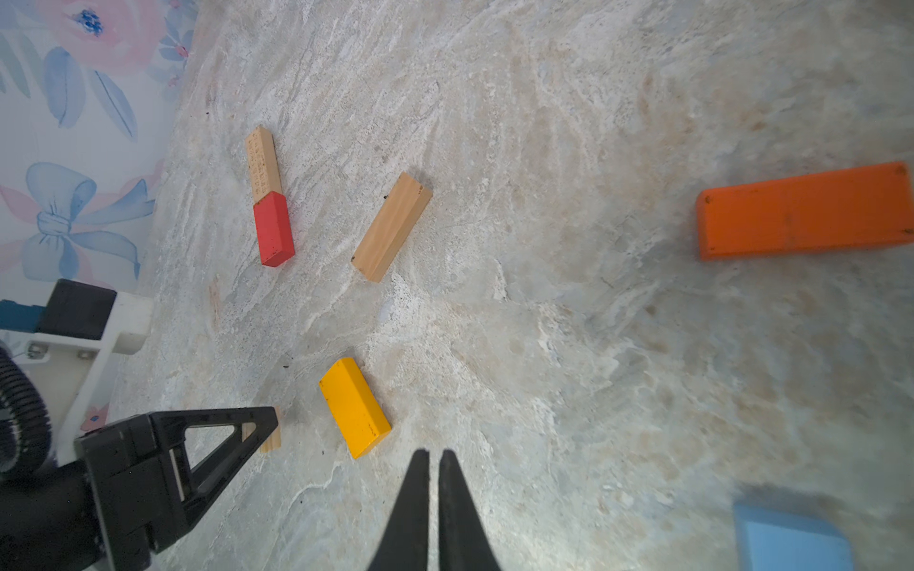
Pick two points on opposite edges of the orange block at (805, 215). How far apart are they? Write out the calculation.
Real size ≈ 3.1 cm
Edges: (800, 176), (810, 253)
Apparent size = √((810 − 800)² + (253 − 176)²) = 78 px
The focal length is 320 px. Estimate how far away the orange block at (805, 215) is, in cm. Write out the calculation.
Distance from the camera = focal length × real size ÷ apparent size = 320 × 3.1 ÷ 78 = 12.7 cm
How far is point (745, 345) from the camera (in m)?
0.150
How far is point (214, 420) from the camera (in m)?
0.204
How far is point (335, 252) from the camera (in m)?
0.277
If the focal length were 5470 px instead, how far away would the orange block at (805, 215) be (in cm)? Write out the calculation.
Distance from the camera = focal length × real size ÷ apparent size = 5470 × 3.1 ÷ 78 = 217.4 cm
